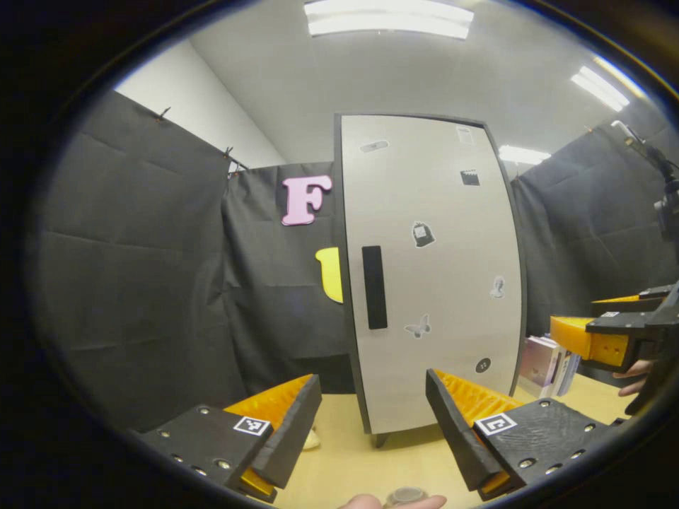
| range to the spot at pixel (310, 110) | 173.7 cm |
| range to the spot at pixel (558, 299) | 72.5 cm |
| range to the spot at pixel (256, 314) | 91.4 cm |
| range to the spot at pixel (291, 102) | 158.7 cm |
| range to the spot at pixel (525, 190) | 97.6 cm |
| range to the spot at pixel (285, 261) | 97.2 cm |
